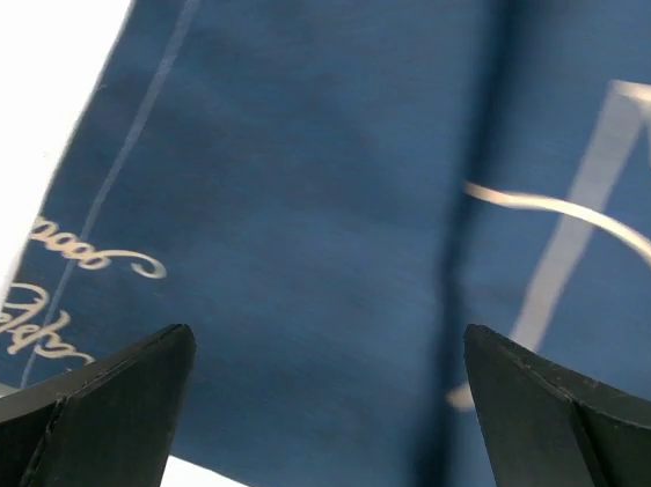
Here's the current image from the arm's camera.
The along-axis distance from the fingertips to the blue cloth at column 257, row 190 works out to 6.0 cm.
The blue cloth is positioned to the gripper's left.
